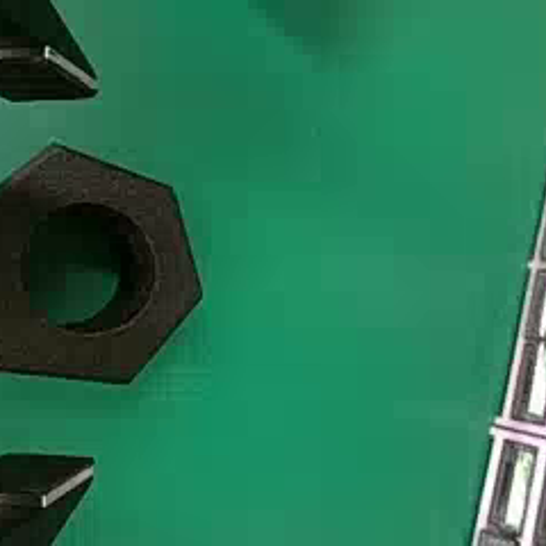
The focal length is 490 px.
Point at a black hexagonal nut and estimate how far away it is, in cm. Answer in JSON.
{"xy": [101, 349], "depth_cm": 19.3}
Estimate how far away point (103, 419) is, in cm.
23.8
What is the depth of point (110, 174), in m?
0.19
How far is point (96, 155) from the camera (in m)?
0.23
